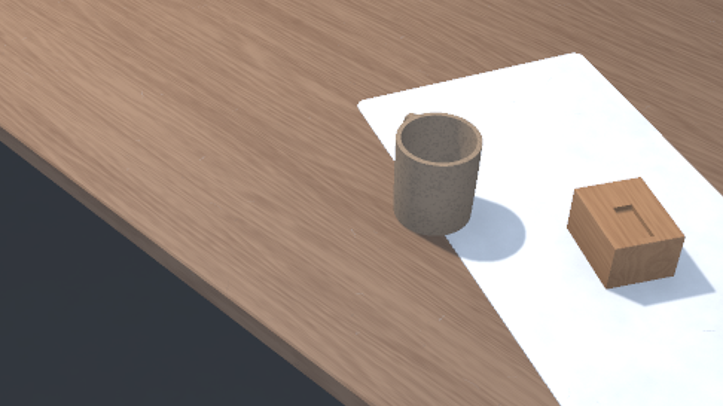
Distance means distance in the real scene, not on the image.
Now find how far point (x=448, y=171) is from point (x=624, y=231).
Approx. 0.167 m
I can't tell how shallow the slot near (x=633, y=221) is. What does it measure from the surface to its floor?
Approx. 0.005 m
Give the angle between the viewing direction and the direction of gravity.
Approx. 48 degrees
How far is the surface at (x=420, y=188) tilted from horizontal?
Approx. 89 degrees
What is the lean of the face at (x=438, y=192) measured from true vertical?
Approx. 1 degree
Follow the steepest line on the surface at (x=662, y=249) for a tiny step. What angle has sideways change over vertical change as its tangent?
Approx. 1 degree
